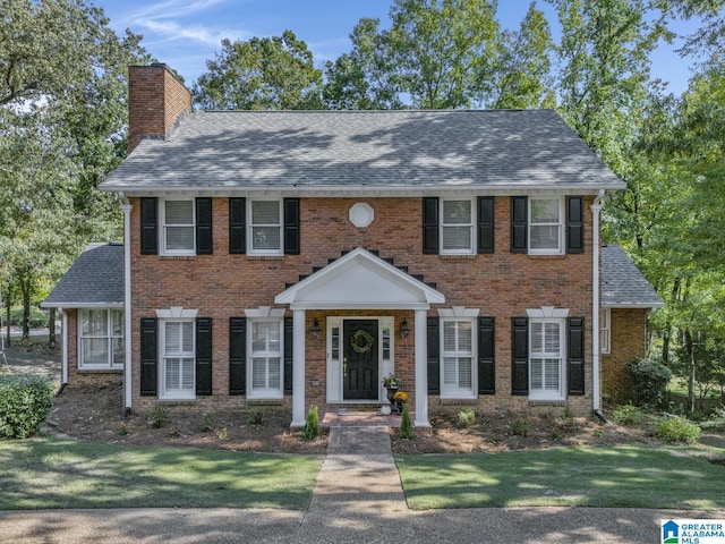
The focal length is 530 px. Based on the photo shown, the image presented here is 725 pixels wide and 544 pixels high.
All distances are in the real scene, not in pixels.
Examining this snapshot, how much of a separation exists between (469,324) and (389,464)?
4.97 m

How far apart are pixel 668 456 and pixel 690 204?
632 centimetres

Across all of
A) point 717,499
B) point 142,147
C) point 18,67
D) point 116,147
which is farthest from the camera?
point 116,147

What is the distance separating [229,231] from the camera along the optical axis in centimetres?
1376

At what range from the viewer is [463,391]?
545 inches

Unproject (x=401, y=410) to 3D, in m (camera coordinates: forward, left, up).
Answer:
(13.30, -0.98, -3.47)

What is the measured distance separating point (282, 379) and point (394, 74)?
22.7 metres

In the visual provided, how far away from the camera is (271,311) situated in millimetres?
13711

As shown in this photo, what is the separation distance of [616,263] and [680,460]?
795 cm

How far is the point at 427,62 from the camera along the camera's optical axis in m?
29.8

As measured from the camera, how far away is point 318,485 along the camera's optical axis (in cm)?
886

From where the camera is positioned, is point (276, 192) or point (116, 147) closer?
point (276, 192)

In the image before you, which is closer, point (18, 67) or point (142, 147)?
point (142, 147)

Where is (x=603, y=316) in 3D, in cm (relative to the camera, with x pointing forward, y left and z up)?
(1628, -736, -137)

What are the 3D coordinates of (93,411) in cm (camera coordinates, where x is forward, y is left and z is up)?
(1406, 711, -370)

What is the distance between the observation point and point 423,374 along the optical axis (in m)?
12.7

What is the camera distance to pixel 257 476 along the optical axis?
930 cm

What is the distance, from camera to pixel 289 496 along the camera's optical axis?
26.9ft

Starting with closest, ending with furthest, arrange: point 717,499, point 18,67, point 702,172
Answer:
1. point 717,499
2. point 702,172
3. point 18,67

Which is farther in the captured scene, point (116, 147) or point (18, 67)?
point (116, 147)

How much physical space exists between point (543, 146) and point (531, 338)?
5562 millimetres

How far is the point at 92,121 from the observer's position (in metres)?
29.1

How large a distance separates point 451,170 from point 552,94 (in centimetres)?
1628
